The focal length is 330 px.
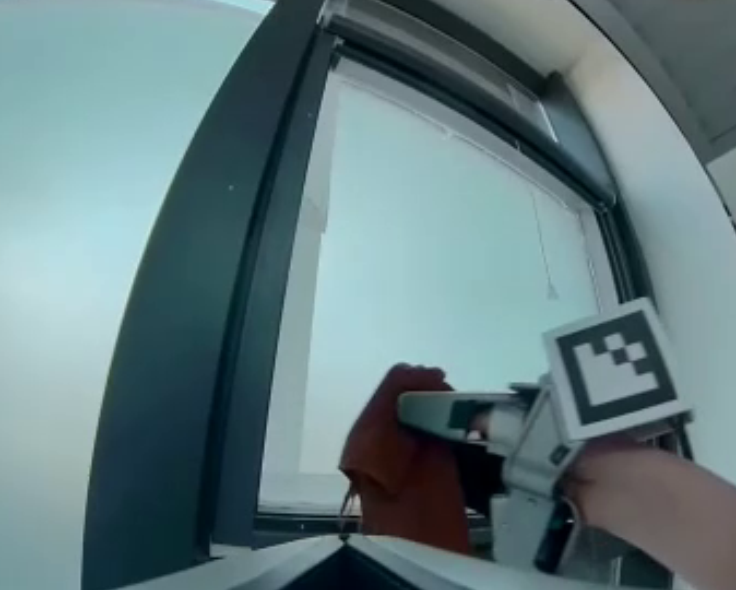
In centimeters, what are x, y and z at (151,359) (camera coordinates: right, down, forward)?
(-14.8, 3.8, 19.7)

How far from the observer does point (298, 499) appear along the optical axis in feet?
0.963

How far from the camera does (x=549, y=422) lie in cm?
16.0

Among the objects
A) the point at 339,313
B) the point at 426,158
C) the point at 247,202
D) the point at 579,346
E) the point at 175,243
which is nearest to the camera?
the point at 579,346

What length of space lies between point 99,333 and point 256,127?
25.8 centimetres

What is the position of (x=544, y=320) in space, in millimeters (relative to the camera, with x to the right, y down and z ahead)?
(344, 37, 615)

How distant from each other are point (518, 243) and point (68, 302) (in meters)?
0.732

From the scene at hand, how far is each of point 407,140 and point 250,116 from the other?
37.6 cm

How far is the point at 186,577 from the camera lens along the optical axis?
5.6cm

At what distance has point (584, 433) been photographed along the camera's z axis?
14.0 cm

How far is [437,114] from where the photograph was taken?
68.0cm

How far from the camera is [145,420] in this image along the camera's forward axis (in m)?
0.178

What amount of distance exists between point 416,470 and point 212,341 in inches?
7.02

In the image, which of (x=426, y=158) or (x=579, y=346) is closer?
(x=579, y=346)

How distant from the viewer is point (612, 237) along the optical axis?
0.800 metres

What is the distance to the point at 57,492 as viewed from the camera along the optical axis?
181 millimetres

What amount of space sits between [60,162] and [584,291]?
99.5 cm

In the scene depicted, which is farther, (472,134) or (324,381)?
(472,134)

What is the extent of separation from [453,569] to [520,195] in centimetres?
82.9

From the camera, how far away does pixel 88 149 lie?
13.09 inches

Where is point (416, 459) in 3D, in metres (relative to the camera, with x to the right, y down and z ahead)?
(0.038, 0.121, 0.225)

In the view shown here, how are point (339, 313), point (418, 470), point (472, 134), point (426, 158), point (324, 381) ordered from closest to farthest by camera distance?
point (418, 470) → point (324, 381) → point (339, 313) → point (426, 158) → point (472, 134)

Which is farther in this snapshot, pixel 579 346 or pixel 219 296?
pixel 219 296
